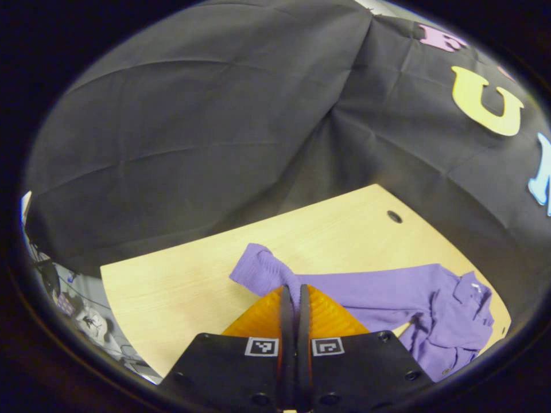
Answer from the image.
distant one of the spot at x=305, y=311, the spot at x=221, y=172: spot at x=221, y=172
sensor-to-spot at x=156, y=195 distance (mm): 609
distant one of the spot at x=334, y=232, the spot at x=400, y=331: spot at x=334, y=232
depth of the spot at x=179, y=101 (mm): 447
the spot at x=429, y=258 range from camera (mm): 346
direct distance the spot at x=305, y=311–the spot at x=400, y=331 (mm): 250
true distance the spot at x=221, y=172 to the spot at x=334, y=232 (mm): 547
